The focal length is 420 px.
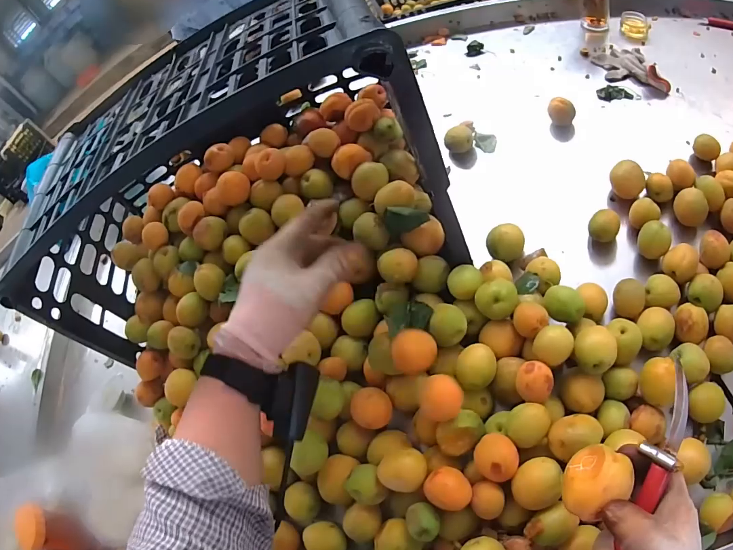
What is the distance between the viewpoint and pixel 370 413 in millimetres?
408

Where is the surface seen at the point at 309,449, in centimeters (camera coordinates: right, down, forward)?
(-6.1, 17.9, 40.3)

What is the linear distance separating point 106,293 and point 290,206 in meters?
0.281

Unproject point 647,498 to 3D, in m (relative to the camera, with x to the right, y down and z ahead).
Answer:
(0.195, 0.148, 0.209)

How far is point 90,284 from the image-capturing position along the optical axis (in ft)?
1.539

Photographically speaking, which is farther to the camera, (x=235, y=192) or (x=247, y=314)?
(x=235, y=192)

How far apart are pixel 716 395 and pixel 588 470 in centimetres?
21.9

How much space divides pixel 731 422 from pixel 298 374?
457 mm

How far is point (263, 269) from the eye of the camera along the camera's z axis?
34.3 cm

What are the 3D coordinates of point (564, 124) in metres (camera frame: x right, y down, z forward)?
(0.297, -0.241, 0.561)

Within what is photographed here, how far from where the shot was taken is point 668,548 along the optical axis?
0.517 feet

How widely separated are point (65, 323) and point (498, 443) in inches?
20.11

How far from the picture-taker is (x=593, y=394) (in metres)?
0.347

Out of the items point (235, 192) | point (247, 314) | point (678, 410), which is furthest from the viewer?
point (235, 192)

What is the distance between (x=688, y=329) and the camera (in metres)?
0.337

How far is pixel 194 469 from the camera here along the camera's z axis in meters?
0.258

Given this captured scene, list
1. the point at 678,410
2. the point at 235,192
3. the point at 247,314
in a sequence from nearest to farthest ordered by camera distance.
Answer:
1. the point at 678,410
2. the point at 247,314
3. the point at 235,192

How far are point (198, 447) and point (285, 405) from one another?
83mm

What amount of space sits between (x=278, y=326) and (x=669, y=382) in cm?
35.4

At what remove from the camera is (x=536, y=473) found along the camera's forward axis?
30.4 cm

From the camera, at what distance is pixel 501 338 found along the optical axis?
1.348 feet
